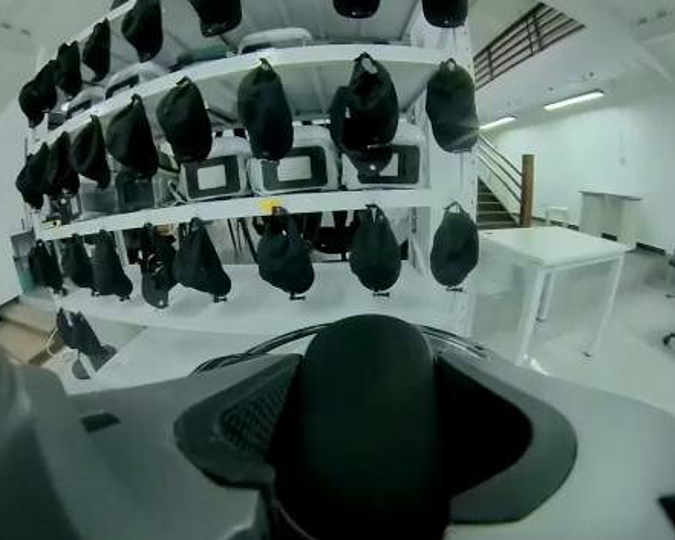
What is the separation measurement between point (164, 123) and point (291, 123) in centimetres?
35.1

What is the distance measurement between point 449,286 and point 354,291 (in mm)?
395

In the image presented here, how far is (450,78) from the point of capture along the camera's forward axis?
0.43 metres

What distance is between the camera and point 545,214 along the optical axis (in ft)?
10.29

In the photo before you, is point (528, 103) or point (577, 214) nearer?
point (577, 214)

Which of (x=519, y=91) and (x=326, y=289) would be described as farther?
(x=519, y=91)

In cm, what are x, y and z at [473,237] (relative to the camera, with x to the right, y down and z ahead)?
(37.7, -8.4, 57.2)

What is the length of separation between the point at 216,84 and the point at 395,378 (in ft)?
2.93

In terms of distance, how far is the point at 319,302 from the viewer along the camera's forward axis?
902mm

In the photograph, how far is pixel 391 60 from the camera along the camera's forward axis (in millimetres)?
476

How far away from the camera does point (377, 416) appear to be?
85mm

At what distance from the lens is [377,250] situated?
0.58 meters

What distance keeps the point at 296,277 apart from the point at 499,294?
1690 mm

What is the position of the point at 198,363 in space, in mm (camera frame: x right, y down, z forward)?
(-805, 545, 1232)

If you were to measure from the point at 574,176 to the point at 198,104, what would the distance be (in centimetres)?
482.8

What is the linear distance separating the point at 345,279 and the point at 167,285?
711mm

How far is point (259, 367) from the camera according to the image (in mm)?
93

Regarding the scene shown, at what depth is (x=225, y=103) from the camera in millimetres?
769

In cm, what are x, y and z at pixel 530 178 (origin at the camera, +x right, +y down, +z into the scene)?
(295.3, -136.9, 266.9)

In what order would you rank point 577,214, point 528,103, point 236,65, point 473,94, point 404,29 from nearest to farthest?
point 473,94 → point 236,65 → point 404,29 → point 577,214 → point 528,103

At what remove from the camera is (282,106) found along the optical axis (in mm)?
483

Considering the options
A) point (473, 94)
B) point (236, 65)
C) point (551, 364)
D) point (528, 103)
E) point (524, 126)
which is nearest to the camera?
point (473, 94)

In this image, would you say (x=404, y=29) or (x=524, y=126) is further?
(x=524, y=126)
